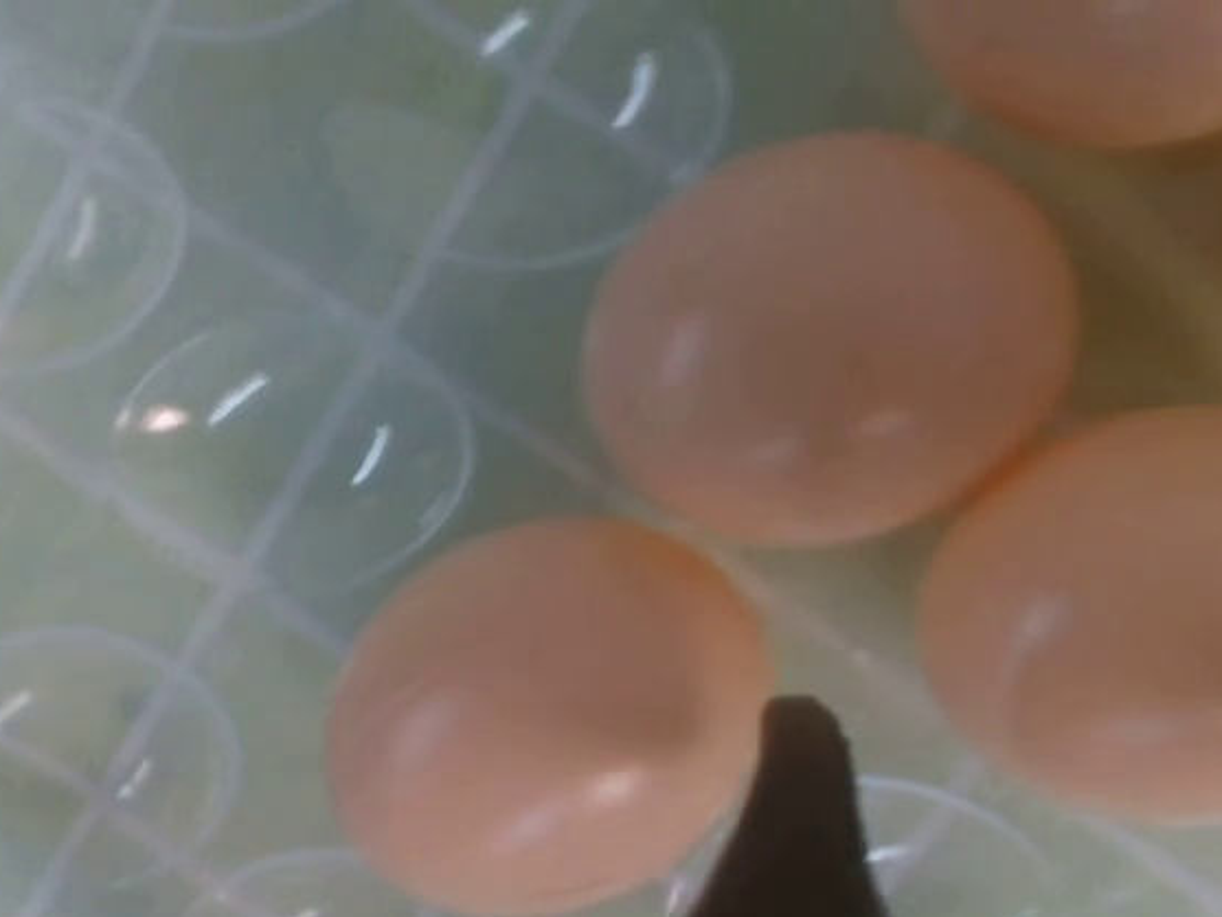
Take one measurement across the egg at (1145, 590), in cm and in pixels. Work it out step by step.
Real span: about 4.2 cm
Endpoints: (1145, 413), (1145, 819)
Span in the image = 819 - 413 = 406 px
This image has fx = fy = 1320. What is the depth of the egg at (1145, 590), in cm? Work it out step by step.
Depth = focal length * real span / span in the image = 1320 * 4.2 / 406 = 13.7 cm
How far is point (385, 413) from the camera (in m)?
0.179
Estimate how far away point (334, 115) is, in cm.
17.6
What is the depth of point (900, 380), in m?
0.132
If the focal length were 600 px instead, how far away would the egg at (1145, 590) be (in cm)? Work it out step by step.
Depth = focal length * real span / span in the image = 600 * 4.2 / 406 = 6.2 cm
